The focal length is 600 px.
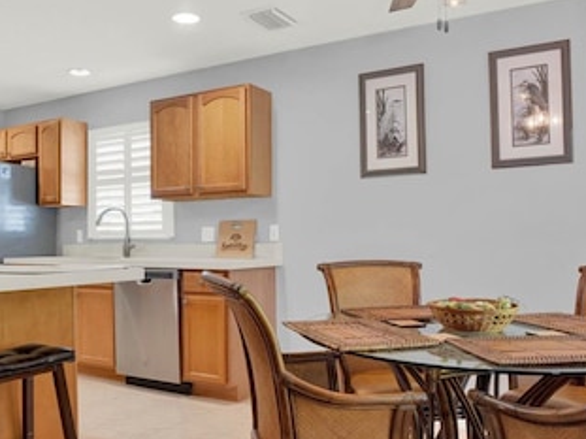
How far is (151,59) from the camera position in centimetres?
454

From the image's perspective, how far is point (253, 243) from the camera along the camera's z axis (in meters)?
4.53

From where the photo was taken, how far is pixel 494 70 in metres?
3.73

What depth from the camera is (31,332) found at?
248 cm

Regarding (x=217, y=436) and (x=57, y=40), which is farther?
(x=57, y=40)

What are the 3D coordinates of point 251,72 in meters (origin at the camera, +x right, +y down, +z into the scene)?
(-0.32, -1.11, 4.60)

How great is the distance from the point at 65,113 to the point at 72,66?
1.07 metres

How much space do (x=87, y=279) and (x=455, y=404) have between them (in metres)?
1.42

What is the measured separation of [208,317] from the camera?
4006mm

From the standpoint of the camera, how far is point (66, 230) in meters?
5.63

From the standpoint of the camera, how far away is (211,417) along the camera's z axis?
11.7 feet

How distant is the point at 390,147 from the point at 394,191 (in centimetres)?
29

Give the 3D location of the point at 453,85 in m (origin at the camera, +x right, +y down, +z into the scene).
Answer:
(1.00, -0.84, 3.87)

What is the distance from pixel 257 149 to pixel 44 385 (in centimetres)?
229

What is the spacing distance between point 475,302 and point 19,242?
441 cm

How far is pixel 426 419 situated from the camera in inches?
84.0

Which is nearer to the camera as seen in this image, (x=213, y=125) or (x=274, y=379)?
(x=274, y=379)

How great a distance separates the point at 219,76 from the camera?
15.6ft

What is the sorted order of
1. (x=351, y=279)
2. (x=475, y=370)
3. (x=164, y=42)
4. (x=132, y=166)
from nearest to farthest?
(x=475, y=370) < (x=351, y=279) < (x=164, y=42) < (x=132, y=166)

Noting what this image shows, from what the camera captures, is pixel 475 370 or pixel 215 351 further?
pixel 215 351

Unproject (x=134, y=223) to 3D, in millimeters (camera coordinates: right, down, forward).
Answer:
(-1396, 37, 5204)

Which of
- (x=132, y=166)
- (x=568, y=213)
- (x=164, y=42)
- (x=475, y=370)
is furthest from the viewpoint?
(x=132, y=166)

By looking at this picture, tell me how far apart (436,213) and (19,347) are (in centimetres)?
261
